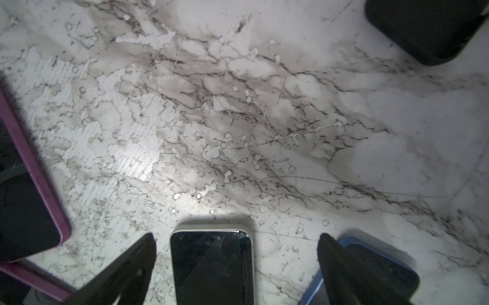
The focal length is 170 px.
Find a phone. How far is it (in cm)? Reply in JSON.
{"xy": [211, 249], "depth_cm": 14.2}
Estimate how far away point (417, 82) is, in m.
0.131
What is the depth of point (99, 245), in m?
0.158
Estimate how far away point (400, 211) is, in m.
0.143
